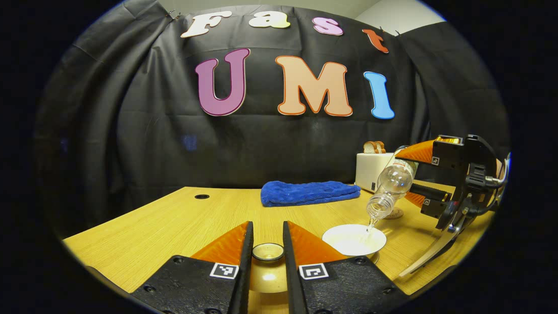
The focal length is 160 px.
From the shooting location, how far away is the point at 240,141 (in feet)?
2.111

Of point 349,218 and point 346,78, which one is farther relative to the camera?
point 346,78

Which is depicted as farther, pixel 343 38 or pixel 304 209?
pixel 343 38

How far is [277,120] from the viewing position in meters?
0.644

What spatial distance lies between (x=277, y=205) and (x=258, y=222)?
127 mm

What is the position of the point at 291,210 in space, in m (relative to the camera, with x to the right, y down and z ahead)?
(0.037, 0.171, 0.431)

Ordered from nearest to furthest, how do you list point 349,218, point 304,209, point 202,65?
point 349,218
point 304,209
point 202,65

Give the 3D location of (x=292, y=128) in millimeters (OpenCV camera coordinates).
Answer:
(57, -134, 652)

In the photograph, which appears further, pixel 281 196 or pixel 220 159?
pixel 220 159

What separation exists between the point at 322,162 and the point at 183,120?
639mm

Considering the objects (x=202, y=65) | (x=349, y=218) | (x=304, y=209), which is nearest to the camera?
(x=349, y=218)

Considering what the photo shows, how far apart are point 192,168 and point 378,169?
2.430ft

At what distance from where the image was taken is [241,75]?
53.4cm

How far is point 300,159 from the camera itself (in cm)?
66.8

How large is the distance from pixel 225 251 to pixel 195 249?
0.562 feet

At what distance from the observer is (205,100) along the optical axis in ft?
1.960

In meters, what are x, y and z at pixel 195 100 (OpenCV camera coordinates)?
(-0.365, -0.279, 0.601)

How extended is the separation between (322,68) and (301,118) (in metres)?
0.305

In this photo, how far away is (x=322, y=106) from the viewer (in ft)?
2.138

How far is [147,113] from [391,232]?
0.899 m

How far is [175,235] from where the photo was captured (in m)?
0.230

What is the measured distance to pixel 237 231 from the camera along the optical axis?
130 millimetres

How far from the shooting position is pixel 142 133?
18.89 inches
